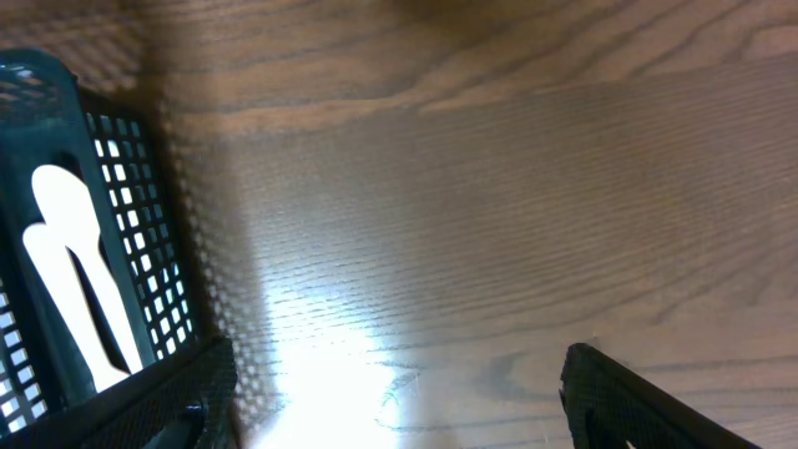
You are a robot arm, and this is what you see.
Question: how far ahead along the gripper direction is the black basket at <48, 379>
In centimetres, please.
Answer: approximately 12.2 centimetres

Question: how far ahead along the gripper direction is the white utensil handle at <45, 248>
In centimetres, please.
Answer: approximately 14.7 centimetres

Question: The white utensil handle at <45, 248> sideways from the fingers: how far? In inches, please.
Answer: left by 8.6 inches

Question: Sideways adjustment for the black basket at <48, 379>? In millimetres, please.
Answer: left by 227 millimetres

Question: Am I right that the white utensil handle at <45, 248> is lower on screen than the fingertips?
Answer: no

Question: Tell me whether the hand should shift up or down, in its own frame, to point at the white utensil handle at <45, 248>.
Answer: down

